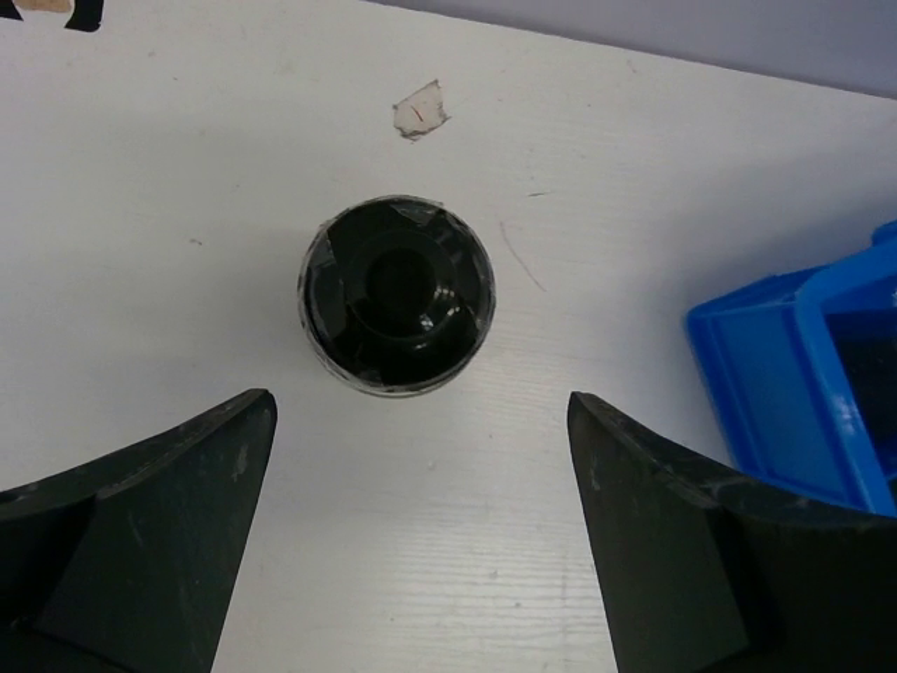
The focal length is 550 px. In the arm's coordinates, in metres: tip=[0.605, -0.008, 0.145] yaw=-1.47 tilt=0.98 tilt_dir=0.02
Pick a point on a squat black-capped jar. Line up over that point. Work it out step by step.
Squat black-capped jar: at (397, 283)
Going straight down, the gripper lands at: (413, 402)
Offset right in the picture ≈ -0.007 m
Offset up in the picture ≈ 0.031 m
Picture right, in the arm's axes = (cos(yaw), sin(yaw)) = (cos(-1.47), sin(-1.47)) = (0.101, -0.995)
Picture up, in the arm's axes = (-sin(yaw), cos(yaw)) = (0.995, 0.101)
Move = offset right × picture right + offset up × picture up = -0.007 × (0.101, -0.995) + 0.031 × (0.995, 0.101) = (0.030, 0.010) m
Goal = tip + move = (0.605, -0.008) + (0.030, 0.010) = (0.635, 0.002) m
Length of the move = √(0.030² + 0.010²) = 0.032 m
Lined up before moving (within 0.02 m)? 0.032 ≥ 0.02, so no
